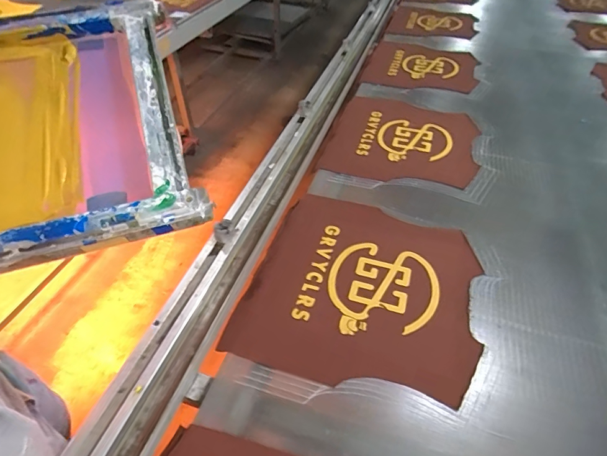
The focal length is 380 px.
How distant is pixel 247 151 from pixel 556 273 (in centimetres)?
170.4

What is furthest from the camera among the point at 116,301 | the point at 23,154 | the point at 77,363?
the point at 116,301

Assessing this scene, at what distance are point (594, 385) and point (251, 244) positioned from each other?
566mm

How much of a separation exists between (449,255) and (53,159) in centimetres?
62.7

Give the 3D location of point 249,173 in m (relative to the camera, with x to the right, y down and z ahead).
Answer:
(-0.288, -0.291, 2.024)

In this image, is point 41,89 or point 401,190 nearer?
point 41,89

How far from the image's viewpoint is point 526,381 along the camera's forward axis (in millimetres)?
529

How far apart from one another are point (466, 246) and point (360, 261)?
0.641 feet

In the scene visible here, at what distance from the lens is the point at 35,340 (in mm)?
1340

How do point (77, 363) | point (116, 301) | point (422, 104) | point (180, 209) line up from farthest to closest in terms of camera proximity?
point (116, 301), point (77, 363), point (422, 104), point (180, 209)

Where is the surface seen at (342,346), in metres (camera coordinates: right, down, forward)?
(0.058, 0.177, 0.572)

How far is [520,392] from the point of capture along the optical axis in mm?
517

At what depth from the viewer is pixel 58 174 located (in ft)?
1.541

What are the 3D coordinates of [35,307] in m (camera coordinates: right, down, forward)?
(-0.987, 0.291, 1.404)

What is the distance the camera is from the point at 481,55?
4.074ft

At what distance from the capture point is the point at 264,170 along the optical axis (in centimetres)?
87.9

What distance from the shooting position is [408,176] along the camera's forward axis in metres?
0.863

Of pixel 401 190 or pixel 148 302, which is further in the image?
pixel 148 302

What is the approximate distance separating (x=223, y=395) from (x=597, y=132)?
1.018 m

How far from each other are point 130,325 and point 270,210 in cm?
93.3

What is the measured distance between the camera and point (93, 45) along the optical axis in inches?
21.93

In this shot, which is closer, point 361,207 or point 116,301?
point 361,207

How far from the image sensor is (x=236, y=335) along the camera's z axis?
1.940 ft
